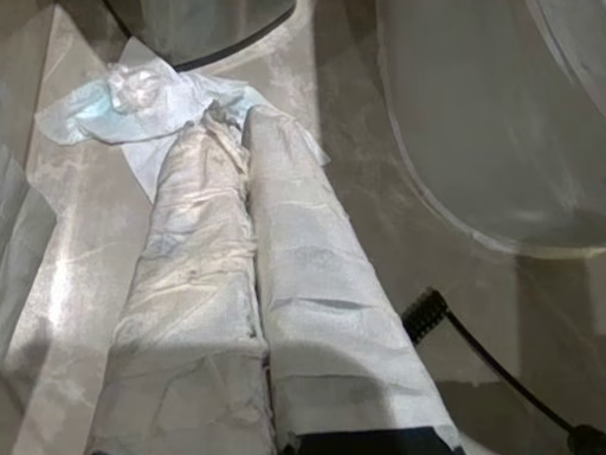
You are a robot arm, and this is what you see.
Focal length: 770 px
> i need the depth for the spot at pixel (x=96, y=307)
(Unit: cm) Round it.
Looking through the camera, the spot at pixel (x=96, y=307) is about 69 cm away.
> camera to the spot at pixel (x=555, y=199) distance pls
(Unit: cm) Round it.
Along the camera's viewing axis, the spot at pixel (x=555, y=199) is 64 cm out.
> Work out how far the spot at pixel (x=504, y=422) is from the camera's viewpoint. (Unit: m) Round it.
The distance from the camera to the spot at pixel (x=504, y=422) is 0.73 m.
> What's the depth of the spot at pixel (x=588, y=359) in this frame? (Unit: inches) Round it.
From the viewpoint of this photo, the spot at pixel (x=588, y=359) is 30 in away.
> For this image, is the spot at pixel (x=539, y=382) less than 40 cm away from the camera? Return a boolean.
false
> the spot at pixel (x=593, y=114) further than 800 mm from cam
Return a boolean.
false
